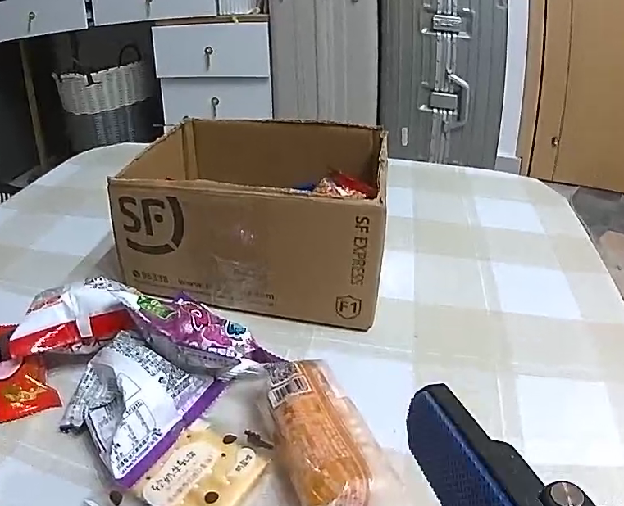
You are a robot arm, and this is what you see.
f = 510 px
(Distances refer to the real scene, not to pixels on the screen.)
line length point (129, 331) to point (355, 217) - 14.9 centimetres
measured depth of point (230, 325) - 29.2 centimetres
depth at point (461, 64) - 126.4 centimetres
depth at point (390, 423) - 27.8 centimetres
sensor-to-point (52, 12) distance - 128.9 centimetres
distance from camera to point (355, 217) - 30.7 centimetres
